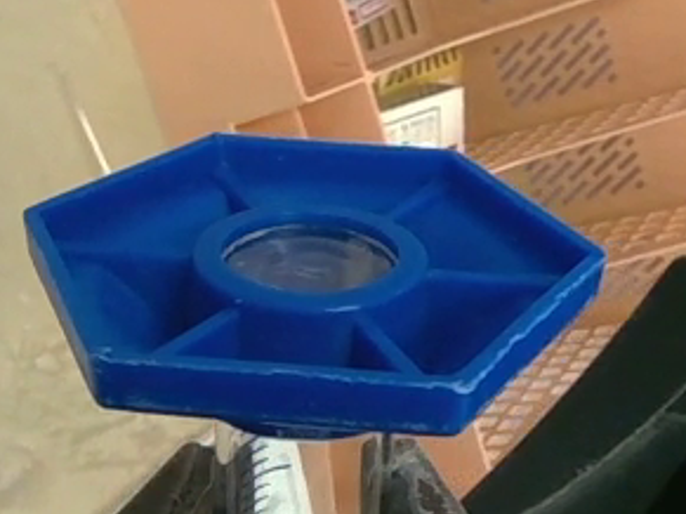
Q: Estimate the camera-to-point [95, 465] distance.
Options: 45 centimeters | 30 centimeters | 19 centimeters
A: 45 centimeters
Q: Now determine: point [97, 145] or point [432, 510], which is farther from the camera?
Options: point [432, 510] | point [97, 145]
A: point [97, 145]
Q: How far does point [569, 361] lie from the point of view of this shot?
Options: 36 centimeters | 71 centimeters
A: 71 centimeters
